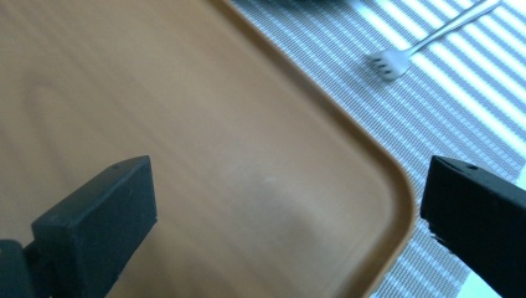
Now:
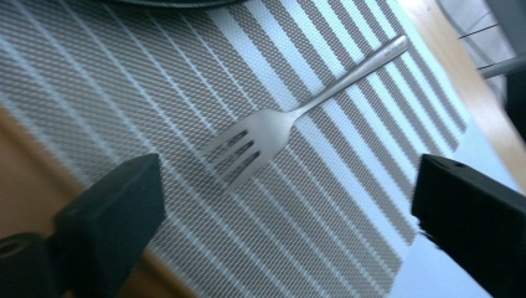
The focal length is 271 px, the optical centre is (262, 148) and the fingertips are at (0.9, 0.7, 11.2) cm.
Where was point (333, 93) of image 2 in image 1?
[436, 38]
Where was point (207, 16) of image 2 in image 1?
[345, 2]
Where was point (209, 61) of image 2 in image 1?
[350, 25]
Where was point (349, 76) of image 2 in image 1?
[447, 27]
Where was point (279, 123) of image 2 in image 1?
[400, 57]
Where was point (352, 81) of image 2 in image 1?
[450, 29]
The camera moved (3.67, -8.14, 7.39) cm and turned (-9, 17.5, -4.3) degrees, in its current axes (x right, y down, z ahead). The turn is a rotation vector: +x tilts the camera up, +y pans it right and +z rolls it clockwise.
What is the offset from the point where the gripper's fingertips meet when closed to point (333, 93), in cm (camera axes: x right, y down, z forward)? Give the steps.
In image 1: (436, 38)
Lens distortion: small
Without the rotation = (436, 38) rotated by (9, -17.5, 4.3) degrees = (352, 14)
Disparity in y = 14 − 93 = -79 px
Pixels from centre = 14 − 148 = -134 px
Depth = (focal length × move down − pixels from centre × move ahead) / disparity = (271 × (-8.14) − (-134) × 7.39) / (-79) = (-2205.94 − (-990.26)) / (-79) = -1215.68 / (-79) = 15.4 cm
Right of the camera = (x − centre x) × depth / focal length = (333 − 262) × 15.4 / 271 = 4.0 cm
Down from the camera = (y − centre y) × depth / focal length = (93 − 148) × 15.4 / 271 = -3.1 cm
Offset = (right, down, depth) − fingertips = (4.0, -3.1, 15.4) − (0.9, 0.7, 11.2) = (3.1, -3.8, 4.2) cm
Would closing now pinch that exact spot? no
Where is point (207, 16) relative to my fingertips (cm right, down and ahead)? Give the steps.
In image 1: (345, 2)
Lens distortion: small
Without the rotation = (345, 2) rotated by (9, -17.5, 4.3) degrees = (276, -44)
Disparity in x = 276 − 207 = 69 px
Pixels from centre = 276 − 262 = 14 px
Depth = (focal length × move right − pixels from centre × move ahead) / disparity = (271 × 3.67 − 14 × 7.39) / 69 = (994.57 − 103.46) / 69 = 891.11 / 69 = 12.9 cm
Right of the camera = (x − centre x) × depth / focal length = (207 − 262) × 12.9 / 271 = -2.6 cm
Down from the camera = (y − centre y) × depth / focal length = (16 − 148) × 12.9 / 271 = -6.3 cm
Offset = (right, down, depth) − fingertips = (-2.6, -6.3, 12.9) − (0.9, 0.7, 11.2) = (-3.5, -7.0, 1.7) cm
Would closing now pinch that exact spot? no
